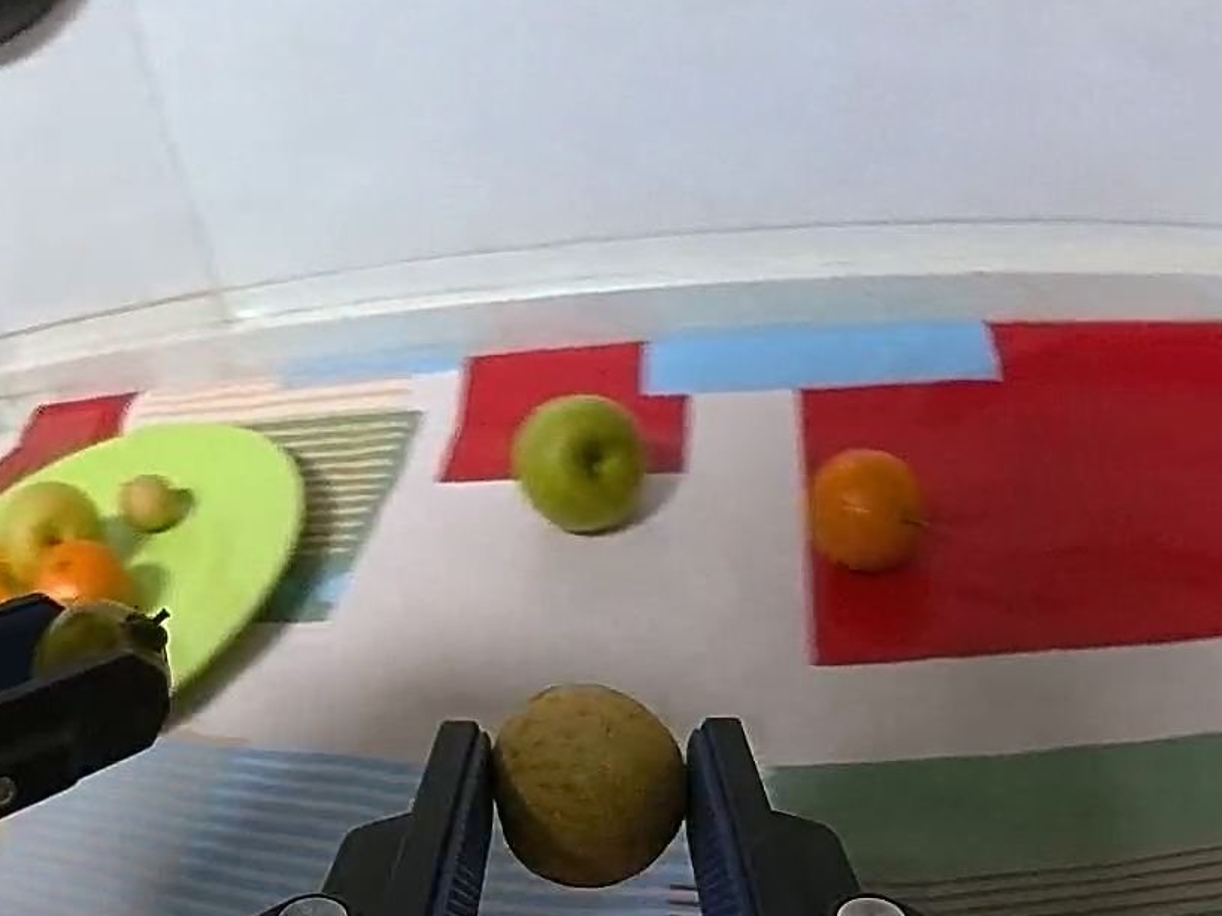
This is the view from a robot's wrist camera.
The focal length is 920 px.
With the gripper at the image centre, which of its sides is less likely to bump the orange located at column 860, row 504, right or left?
=> Left
If you trim the photo inward from its right edge, which gets cut off first, the yellowish fruit located at column 594, row 794 or the orange located at column 860, row 504?
=> The orange
If something moved straight from the lens to each object at the same pace, which trip, to the yellowish fruit located at column 594, row 794 or the green apple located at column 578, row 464, would be slower?
=> The green apple
If the items were listed from top to bottom as they appear in the image, would the green apple come after the yellowish fruit located at column 594, row 794?
=> No
If this scene were split into depth-ordered layers for compositing, would the layer for the yellowish fruit located at column 594, row 794 sit above the layer for the green apple?
=> Yes
If rows were numbered upward starting from the bottom edge, which of the green apple or the yellowish fruit located at column 594, row 794 would be in a lower-numbered row?
=> The yellowish fruit
